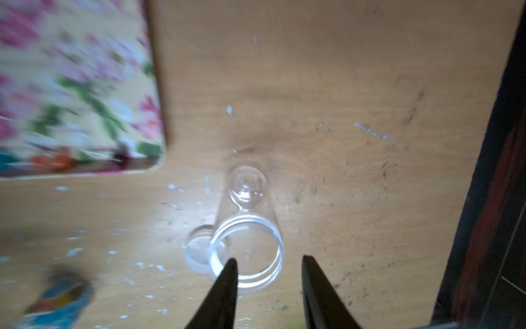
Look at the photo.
sideways offset the flowered tray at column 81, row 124 vs gripper -> Left 19.6 centimeters.
gripper pushed 25 centimeters where it points... still short of the flowered tray? (Y/N) -> N.
